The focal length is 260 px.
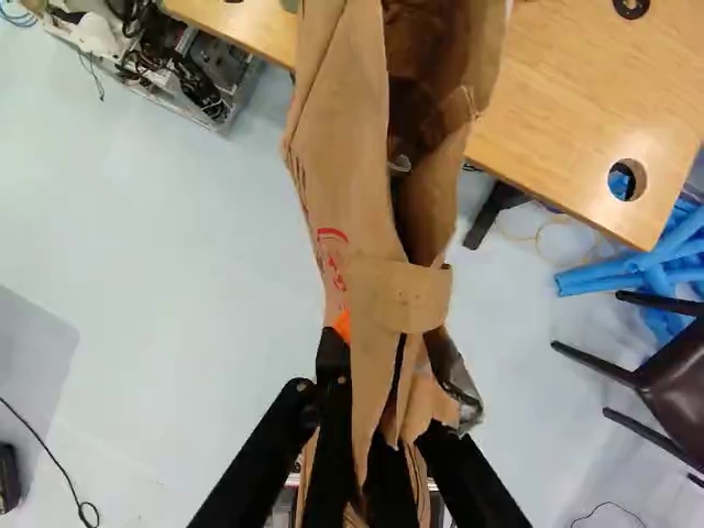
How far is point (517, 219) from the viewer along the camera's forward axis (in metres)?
1.188

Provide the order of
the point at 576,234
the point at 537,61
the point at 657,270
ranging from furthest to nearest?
1. the point at 576,234
2. the point at 657,270
3. the point at 537,61

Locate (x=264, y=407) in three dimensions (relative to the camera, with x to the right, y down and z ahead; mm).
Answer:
(-469, 641, 1232)

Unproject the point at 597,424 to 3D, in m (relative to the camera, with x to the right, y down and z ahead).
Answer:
(1.153, 0.746, 1.245)

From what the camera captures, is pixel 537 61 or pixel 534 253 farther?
pixel 534 253

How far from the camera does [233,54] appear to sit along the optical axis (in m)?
0.943

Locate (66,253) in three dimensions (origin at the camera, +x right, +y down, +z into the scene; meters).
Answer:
(-1.404, -0.090, 1.187)

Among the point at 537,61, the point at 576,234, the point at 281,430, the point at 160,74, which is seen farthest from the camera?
the point at 576,234

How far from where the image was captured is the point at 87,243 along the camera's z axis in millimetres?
1186

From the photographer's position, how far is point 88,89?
1.138m

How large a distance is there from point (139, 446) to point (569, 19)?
213.1cm

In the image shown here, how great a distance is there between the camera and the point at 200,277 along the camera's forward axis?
1.201 m

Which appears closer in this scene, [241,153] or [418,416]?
[418,416]

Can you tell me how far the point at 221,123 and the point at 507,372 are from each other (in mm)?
1674

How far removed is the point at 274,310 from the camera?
1210 mm

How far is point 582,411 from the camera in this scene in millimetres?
1241

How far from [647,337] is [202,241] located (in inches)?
85.21

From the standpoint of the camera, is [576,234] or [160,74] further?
[576,234]

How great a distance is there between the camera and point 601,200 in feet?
1.593

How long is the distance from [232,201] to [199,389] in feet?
2.951

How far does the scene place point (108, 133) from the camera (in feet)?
3.787

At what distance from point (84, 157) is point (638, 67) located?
1.950m

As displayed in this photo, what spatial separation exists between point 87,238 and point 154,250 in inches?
13.09
